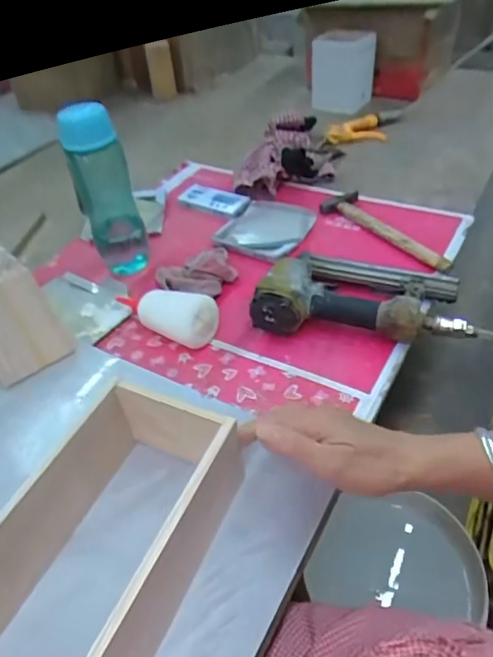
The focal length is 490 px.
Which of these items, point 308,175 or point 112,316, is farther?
point 308,175

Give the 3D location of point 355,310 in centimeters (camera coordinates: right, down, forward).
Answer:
(12.9, -2.1, 58.4)

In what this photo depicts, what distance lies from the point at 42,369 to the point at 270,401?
0.268 m

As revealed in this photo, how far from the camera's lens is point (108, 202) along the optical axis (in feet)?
2.366

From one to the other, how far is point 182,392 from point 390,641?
0.977 ft

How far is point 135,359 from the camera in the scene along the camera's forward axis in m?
0.610

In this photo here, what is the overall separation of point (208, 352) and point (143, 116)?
999 mm

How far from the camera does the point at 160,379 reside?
0.562 metres

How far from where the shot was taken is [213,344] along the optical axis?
610 mm

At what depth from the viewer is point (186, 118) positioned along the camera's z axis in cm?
126.4

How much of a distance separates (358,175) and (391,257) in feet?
1.365

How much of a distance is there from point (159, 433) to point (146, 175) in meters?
1.148

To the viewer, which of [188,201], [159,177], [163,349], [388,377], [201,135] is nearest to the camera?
[388,377]

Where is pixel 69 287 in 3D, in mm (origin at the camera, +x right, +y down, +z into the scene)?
(-261, -61, 727)

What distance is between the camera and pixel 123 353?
0.616 metres

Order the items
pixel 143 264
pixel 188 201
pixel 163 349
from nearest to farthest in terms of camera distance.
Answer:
pixel 163 349
pixel 143 264
pixel 188 201

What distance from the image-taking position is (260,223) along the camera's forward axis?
791mm

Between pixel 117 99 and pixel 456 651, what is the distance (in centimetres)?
144.4

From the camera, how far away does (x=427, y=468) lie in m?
0.355

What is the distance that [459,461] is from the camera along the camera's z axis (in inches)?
14.05

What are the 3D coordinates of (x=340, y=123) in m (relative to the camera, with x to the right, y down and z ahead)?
(0.199, -0.432, 1.036)

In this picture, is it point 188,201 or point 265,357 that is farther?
point 188,201
